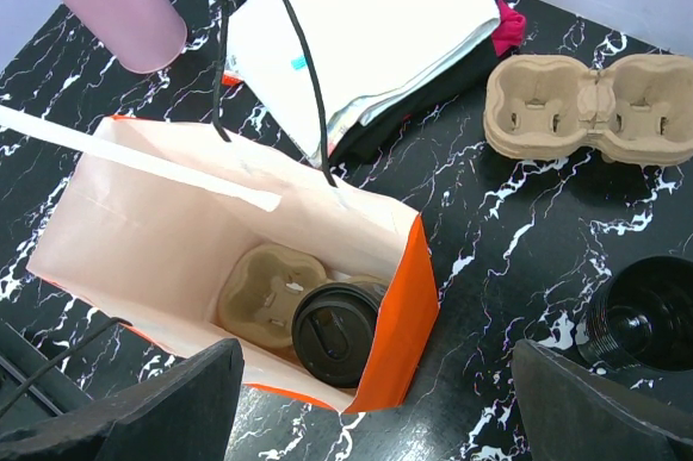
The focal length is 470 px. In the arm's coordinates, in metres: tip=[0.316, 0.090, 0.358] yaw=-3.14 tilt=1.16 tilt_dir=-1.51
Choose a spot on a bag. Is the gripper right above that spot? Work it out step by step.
Bag: at (166, 203)
Going straight down, the gripper lands at: (422, 402)
Offset right in the image ~ -0.181 m
Offset up in the image ~ 0.138 m
Image right, in the arm's axes = (cos(yaw), sin(yaw)) = (cos(-3.14), sin(-3.14)) = (-1.000, -0.002)
Image up, in the arm's axes = (-sin(yaw), cos(yaw)) = (0.002, -1.000)
Move = offset right * image right + offset up * image up = -0.181 * (-1.000, -0.002) + 0.138 * (0.002, -1.000) = (0.181, -0.138) m
New position = tip + move = (0.316, 0.090) + (0.181, -0.138) = (0.497, -0.048) m
Distance to move = sqrt(0.181**2 + (-0.138)**2) = 0.228 m
Lined up (within 0.02 m)? 0.228 >= 0.02, so no
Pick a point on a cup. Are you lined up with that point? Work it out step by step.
Cup: at (659, 316)
Going straight down, the gripper lands at: (422, 402)
Offset right in the image ~ 0.211 m
Offset up in the image ~ 0.067 m
Image right, in the arm's axes = (cos(yaw), sin(yaw)) = (cos(-3.14), sin(-3.14)) = (-1.000, -0.002)
Image up, in the arm's axes = (-sin(yaw), cos(yaw)) = (0.002, -1.000)
Move = offset right * image right + offset up * image up = 0.211 * (-1.000, -0.002) + 0.067 * (0.002, -1.000) = (-0.211, -0.067) m
New position = tip + move = (0.316, 0.090) + (-0.211, -0.067) = (0.105, 0.023) m
Distance to move = sqrt((-0.211)**2 + (-0.067)**2) = 0.221 m
Lined up (within 0.02 m)? 0.221 >= 0.02, so no
